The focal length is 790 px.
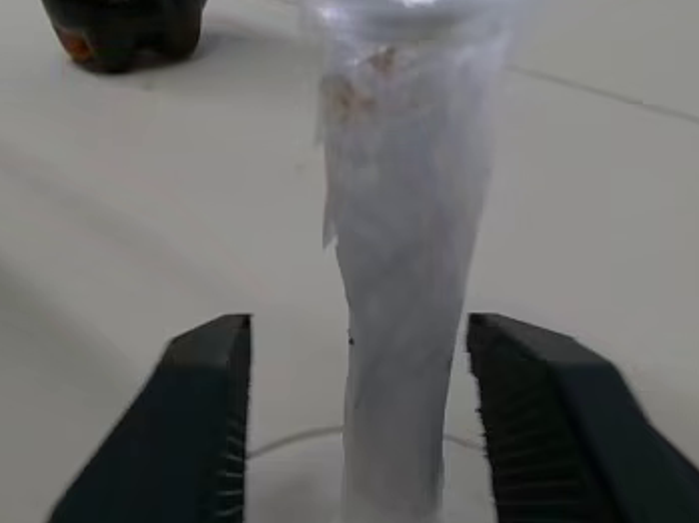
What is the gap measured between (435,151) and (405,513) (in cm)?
5.1

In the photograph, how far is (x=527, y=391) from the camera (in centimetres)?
8.1

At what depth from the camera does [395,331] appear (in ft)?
0.270

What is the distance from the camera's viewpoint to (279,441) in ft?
0.468

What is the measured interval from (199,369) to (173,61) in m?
0.281

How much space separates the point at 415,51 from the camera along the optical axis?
0.077m

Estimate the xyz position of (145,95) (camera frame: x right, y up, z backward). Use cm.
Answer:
(-8.0, 6.5, -30.7)

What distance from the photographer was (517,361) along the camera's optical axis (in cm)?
8.4

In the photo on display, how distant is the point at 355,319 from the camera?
0.084 meters

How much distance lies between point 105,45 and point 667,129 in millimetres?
211

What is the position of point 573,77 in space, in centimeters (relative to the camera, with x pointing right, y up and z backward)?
(8.6, 7.1, -31.6)

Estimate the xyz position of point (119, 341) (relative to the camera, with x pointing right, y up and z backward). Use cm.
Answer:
(-5.2, -1.8, -17.6)

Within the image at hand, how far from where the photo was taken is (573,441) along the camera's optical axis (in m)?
0.070

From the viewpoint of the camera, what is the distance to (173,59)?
1.101 ft

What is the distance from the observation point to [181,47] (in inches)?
12.86
